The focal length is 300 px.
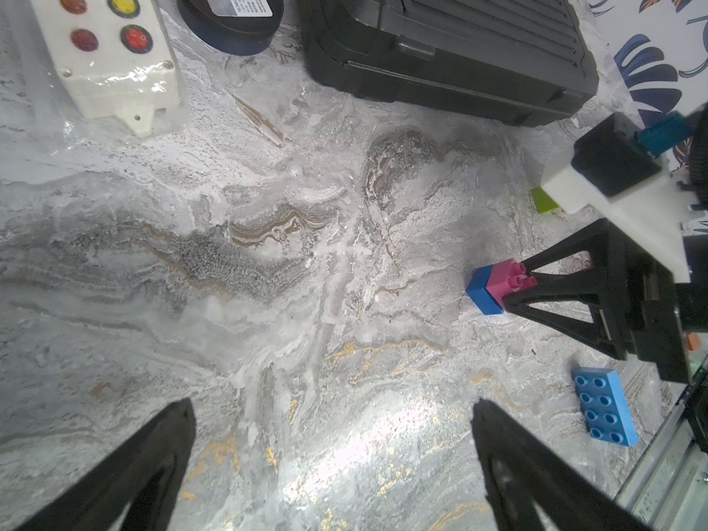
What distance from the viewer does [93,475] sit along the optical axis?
0.062 m

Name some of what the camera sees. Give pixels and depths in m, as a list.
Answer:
- black plastic case (444,55): 0.242 m

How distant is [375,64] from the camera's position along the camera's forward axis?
234 mm

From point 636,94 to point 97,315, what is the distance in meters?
0.966

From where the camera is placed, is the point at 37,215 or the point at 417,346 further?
the point at 417,346

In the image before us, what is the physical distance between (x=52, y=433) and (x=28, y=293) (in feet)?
0.220

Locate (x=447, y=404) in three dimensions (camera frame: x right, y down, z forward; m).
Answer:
(0.076, 0.106, 0.256)

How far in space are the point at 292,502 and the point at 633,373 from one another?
44.0 cm

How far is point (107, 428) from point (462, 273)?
282mm

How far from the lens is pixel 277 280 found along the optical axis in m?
0.206

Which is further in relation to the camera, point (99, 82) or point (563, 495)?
point (99, 82)

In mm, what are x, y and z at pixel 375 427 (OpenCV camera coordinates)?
(15, 109, 222)

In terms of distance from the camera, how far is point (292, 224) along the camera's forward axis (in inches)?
8.64

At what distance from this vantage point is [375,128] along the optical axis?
10.97 inches

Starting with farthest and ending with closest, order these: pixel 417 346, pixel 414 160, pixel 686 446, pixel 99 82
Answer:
pixel 686 446
pixel 414 160
pixel 417 346
pixel 99 82

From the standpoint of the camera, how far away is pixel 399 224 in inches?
10.55

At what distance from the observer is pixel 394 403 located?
23.3cm

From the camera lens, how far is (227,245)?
19.4 centimetres
